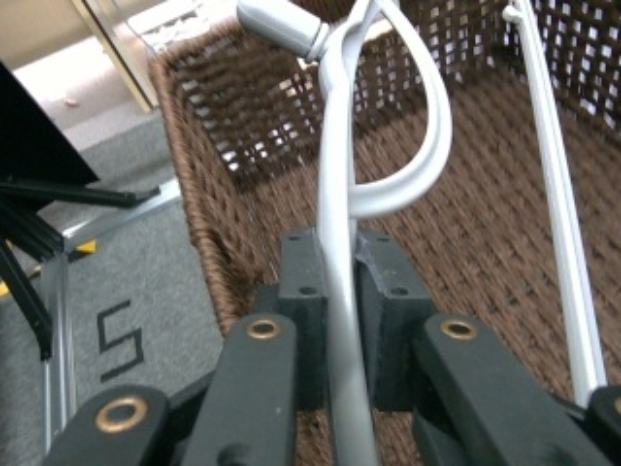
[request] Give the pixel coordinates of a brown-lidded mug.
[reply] I can't find the brown-lidded mug in this picture.
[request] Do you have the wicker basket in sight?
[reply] yes
